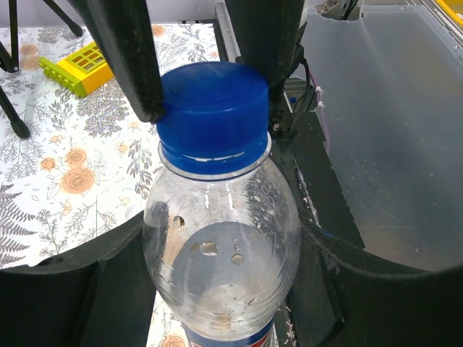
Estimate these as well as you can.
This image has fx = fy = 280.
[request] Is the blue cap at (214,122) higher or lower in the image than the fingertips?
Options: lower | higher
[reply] higher
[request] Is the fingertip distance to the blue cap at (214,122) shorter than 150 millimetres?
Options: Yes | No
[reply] Yes
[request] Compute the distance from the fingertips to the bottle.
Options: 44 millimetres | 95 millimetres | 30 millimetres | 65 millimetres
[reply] 65 millimetres
